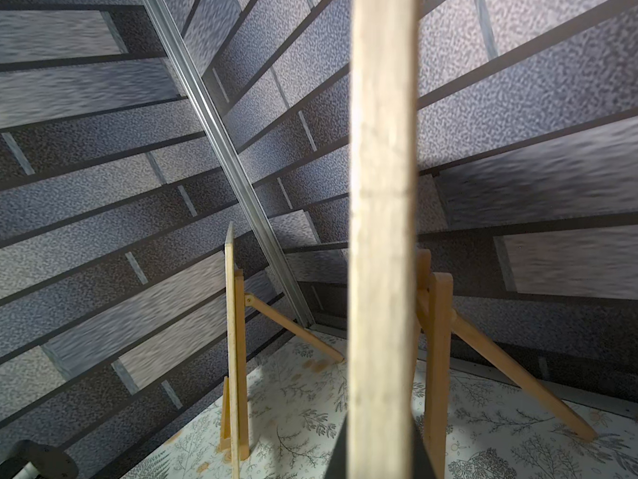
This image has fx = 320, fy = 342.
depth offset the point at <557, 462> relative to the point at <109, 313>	-0.436 metres
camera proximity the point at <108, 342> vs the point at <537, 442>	the point at <537, 442>
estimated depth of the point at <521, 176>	0.333 metres
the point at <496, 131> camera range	0.337 metres
